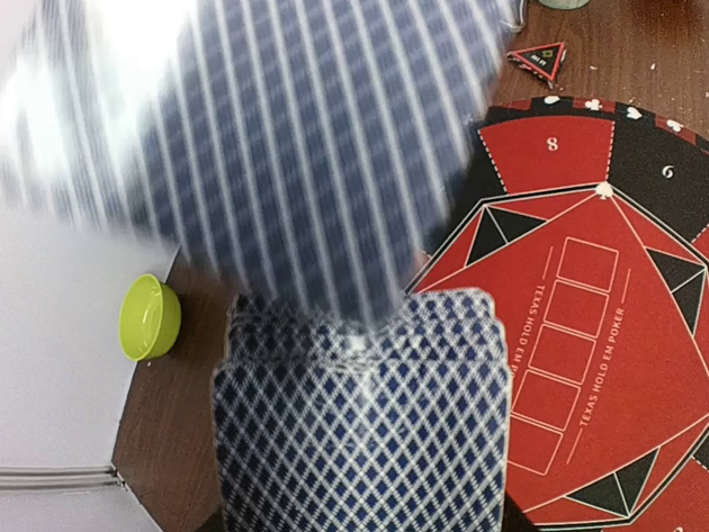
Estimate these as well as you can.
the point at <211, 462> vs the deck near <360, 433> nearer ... The deck near <360, 433>.
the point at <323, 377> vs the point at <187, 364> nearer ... The point at <323, 377>.
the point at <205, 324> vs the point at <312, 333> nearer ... The point at <312, 333>.
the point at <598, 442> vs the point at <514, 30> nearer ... The point at <598, 442>.
